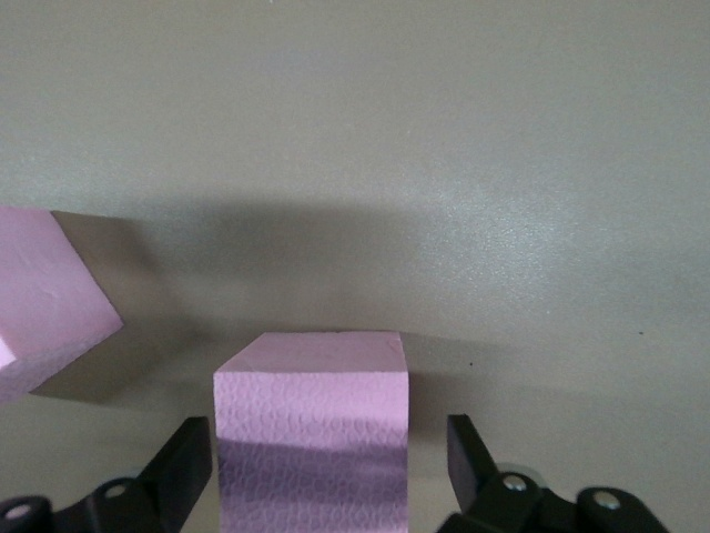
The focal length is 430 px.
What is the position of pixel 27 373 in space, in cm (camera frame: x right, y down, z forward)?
(-12.8, 4.1, 16.5)

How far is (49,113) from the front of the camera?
0.19 m

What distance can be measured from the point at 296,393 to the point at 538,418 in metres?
0.12

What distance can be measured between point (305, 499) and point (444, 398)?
3.13 inches

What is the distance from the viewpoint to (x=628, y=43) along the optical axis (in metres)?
0.18

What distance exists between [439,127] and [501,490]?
140 mm

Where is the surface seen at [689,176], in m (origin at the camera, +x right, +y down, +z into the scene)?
(0.142, -0.039, 0.181)

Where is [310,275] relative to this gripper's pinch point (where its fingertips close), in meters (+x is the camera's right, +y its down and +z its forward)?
(-0.010, -0.056, 0.026)

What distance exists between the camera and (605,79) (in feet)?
0.59

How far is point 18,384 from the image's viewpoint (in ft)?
0.57

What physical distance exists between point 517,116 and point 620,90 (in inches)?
1.75

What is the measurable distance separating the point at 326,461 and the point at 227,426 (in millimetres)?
33

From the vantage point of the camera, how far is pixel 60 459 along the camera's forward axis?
200mm

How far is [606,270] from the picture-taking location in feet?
0.61

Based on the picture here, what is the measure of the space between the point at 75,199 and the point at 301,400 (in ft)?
0.47

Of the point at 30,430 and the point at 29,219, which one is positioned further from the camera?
the point at 30,430

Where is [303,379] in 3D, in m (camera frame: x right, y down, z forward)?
(-0.017, 0.034, 0.133)

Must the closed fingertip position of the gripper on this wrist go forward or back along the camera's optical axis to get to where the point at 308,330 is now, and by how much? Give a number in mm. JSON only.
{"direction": "forward", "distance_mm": 28}

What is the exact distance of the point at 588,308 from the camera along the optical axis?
7.33 inches

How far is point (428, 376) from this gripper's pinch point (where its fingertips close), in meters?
0.05

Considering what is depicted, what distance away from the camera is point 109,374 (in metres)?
0.20

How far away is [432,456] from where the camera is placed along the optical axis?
0.633ft

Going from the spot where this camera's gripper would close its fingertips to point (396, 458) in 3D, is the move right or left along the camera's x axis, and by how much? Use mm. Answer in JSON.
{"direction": "right", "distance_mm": 23}
